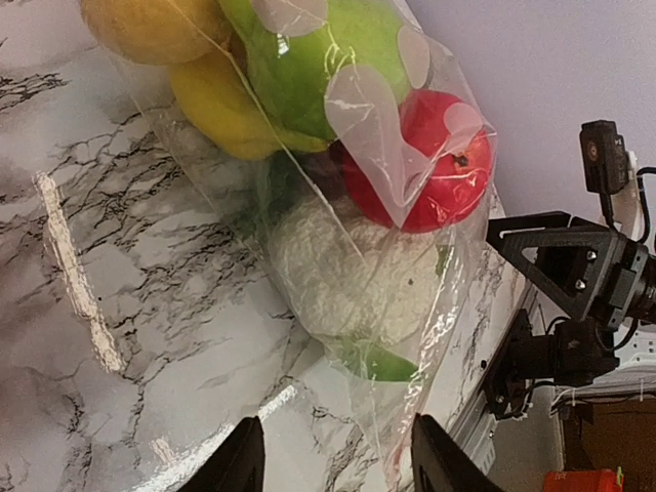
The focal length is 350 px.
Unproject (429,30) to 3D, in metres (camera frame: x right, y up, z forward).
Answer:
(0.179, 0.415, 0.539)

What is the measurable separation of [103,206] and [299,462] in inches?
7.61

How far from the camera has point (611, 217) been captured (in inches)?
7.78

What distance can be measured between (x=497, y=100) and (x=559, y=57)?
0.139 m

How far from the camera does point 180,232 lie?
181 mm

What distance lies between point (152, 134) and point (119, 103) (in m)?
0.030

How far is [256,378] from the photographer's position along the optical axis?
0.633ft

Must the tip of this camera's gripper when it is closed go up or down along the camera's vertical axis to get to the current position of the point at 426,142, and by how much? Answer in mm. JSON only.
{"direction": "up", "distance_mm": 94}

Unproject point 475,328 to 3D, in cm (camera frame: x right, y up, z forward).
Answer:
(16.8, -9.0, 38.4)

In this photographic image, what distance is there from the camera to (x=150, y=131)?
17.7cm

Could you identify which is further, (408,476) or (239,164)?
(408,476)

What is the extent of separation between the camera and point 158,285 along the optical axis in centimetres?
16.6

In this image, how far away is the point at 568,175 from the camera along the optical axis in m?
0.486

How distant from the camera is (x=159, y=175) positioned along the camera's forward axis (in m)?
0.177

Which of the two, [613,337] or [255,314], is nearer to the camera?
[255,314]

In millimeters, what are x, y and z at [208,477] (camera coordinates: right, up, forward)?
(-27, -48, 60)

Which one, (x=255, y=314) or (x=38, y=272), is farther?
(x=255, y=314)

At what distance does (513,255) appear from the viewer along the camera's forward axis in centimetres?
20.4

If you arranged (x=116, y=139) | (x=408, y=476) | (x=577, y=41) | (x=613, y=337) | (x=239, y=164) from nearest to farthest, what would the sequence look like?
(x=116, y=139) → (x=239, y=164) → (x=408, y=476) → (x=613, y=337) → (x=577, y=41)

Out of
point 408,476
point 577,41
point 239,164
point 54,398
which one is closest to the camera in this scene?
point 54,398

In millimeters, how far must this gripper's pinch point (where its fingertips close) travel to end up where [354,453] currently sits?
165

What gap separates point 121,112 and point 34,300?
116mm

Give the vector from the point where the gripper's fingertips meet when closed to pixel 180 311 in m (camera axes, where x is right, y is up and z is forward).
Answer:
(-0.083, 0.022, 0.079)

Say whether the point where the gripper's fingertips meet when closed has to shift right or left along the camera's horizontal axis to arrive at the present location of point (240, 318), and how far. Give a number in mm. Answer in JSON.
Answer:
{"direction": "left", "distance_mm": 56}

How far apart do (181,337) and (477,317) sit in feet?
1.128

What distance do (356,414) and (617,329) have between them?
199 millimetres

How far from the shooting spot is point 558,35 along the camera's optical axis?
1.332 ft
